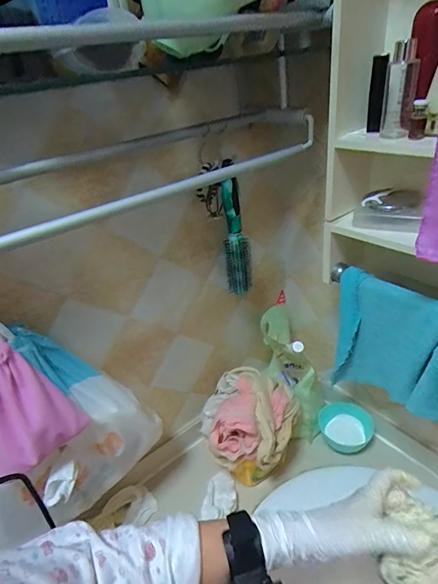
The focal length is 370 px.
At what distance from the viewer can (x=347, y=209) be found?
1.690 feet

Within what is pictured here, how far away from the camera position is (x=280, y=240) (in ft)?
2.349

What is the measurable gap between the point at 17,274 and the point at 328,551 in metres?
0.445

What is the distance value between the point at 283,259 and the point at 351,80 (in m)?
0.352

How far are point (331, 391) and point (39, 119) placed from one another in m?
0.696

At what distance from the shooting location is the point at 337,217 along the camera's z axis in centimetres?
51.6

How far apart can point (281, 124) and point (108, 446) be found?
1.782ft

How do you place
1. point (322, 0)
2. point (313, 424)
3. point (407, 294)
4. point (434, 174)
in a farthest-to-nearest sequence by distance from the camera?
point (313, 424), point (407, 294), point (322, 0), point (434, 174)

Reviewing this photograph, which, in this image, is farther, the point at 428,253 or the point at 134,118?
the point at 134,118

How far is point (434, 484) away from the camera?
26.07 inches

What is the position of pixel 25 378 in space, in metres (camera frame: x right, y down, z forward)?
(-0.211, 0.095, 0.403)

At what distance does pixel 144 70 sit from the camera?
365mm

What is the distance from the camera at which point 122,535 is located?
35.3 centimetres

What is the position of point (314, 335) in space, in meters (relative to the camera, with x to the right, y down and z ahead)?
(0.206, 0.095, 0.800)

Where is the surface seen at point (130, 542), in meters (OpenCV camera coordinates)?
(-0.084, 0.239, 0.351)

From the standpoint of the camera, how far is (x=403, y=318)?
49.2cm

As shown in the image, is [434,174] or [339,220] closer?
[434,174]

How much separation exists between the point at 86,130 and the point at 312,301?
0.518m

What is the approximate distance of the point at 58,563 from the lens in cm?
30.7

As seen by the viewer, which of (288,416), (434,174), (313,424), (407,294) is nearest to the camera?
(434,174)

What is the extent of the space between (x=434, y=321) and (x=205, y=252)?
0.348m

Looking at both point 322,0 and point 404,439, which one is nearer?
point 322,0

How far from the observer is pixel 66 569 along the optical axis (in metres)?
0.305
